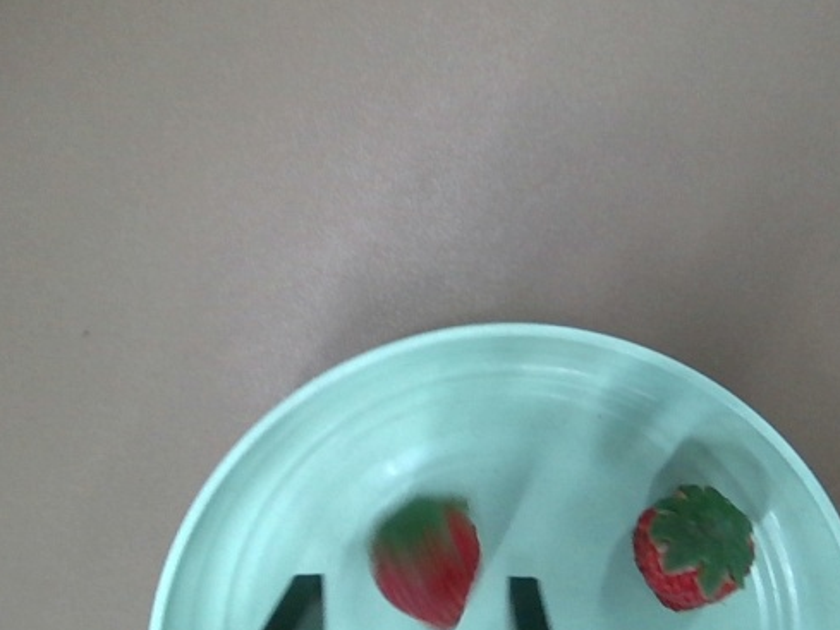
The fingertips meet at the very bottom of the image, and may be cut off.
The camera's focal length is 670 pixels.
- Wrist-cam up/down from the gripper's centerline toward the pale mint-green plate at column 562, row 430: up
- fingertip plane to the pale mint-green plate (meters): 0.033
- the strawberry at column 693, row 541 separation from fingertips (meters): 0.077
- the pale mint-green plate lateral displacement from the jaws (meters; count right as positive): +0.041
